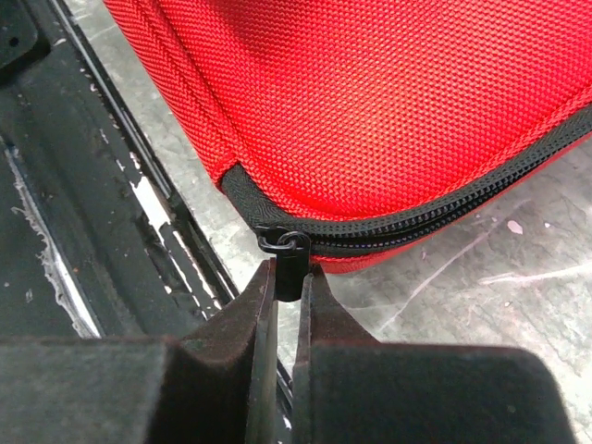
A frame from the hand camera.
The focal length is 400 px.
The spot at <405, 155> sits 11.3 cm from the camera.
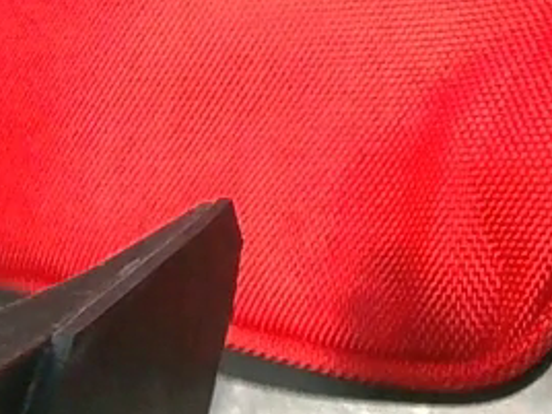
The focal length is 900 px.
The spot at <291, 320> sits 17.7 cm from the camera.
